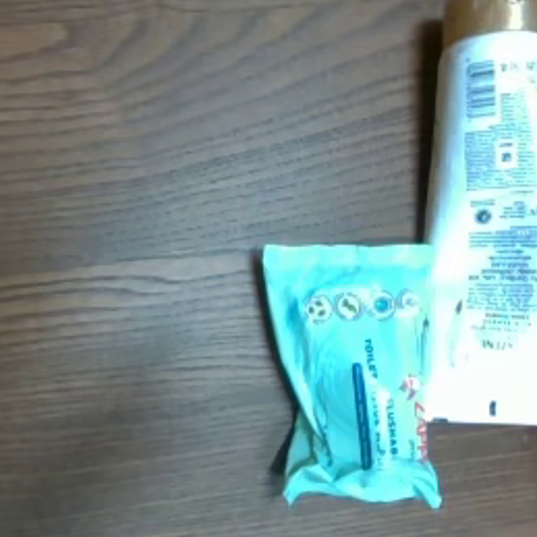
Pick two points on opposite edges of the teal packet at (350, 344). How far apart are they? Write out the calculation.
Real size ≈ 12.0 cm
Endpoints: (347, 247), (356, 497)
Size in pixels = √((356 - 347)² + (497 - 247)²) = 250 px
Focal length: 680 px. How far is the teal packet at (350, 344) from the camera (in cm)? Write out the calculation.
Distance = focal length × real size / size in pixels = 680 × 12.0 / 250 = 32.6 cm
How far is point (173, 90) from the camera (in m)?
0.34
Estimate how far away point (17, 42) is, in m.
0.33
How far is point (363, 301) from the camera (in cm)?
32.3
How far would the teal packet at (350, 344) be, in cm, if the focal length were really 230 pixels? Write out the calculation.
Distance = focal length × real size / size in pixels = 230 × 12.0 / 250 = 11.0 cm
